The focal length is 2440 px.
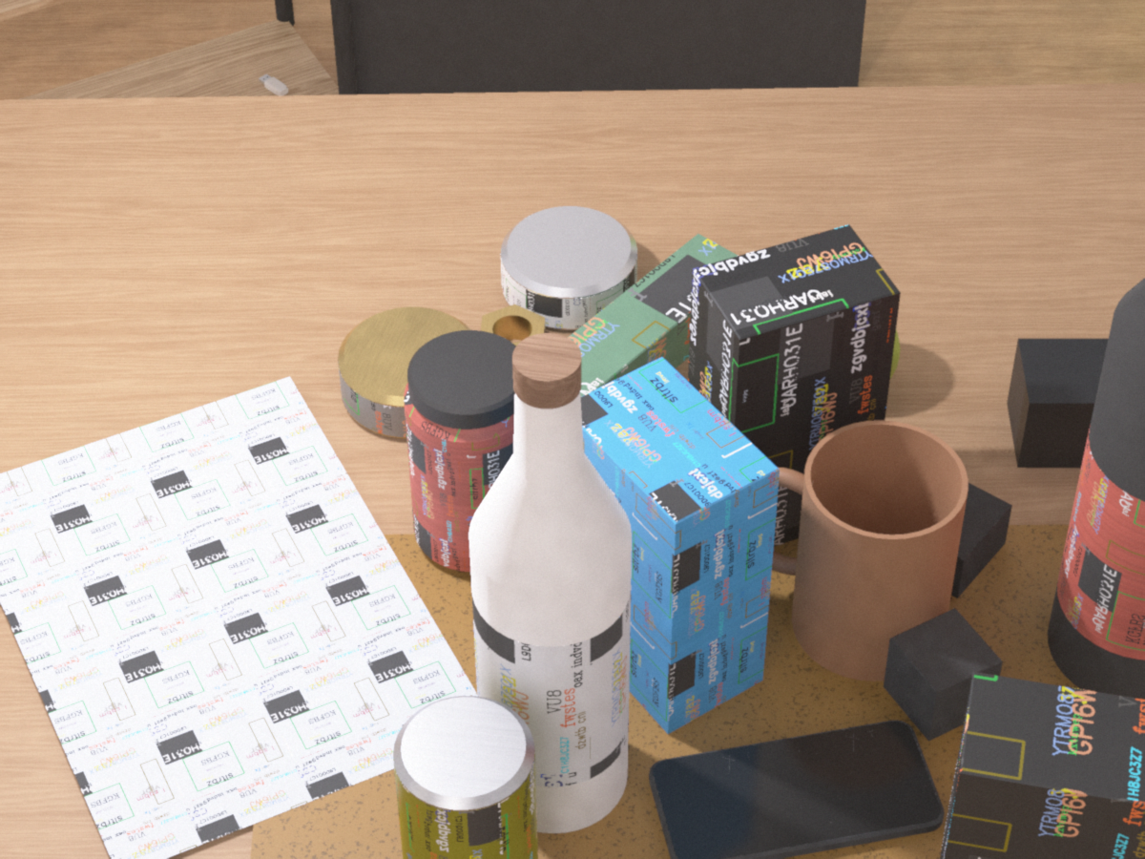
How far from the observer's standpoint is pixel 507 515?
43.47 inches

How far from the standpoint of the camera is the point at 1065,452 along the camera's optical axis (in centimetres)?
141.5

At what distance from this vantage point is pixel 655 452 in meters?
1.200

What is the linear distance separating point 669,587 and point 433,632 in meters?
0.184

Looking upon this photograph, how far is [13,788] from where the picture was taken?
1.268 metres

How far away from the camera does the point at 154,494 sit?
55.49 inches

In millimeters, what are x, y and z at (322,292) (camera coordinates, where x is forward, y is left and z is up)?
(1534, 157, 86)

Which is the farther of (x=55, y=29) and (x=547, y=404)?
(x=55, y=29)

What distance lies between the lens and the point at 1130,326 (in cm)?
115.1

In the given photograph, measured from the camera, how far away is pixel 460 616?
1.345 m

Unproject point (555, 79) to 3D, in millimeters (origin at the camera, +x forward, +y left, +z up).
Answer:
(2806, 19, 403)

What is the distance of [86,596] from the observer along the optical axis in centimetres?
135.6

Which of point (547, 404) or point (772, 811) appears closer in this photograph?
point (547, 404)

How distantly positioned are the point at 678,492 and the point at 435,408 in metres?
0.161

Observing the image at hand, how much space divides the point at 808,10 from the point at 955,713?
1592 mm

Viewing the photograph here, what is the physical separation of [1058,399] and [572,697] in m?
0.384

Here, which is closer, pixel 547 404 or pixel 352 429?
pixel 547 404
